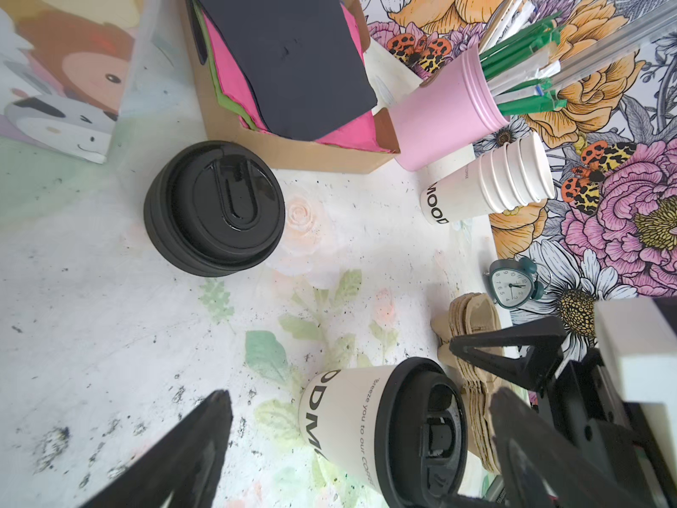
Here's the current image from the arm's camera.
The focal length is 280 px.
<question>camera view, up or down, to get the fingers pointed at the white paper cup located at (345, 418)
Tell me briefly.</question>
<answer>Down, as the camera sees it.</answer>
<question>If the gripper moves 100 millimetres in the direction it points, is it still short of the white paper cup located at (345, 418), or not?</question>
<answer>no</answer>
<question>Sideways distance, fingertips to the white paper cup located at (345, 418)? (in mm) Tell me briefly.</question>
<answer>Should be 14 millimetres left.</answer>
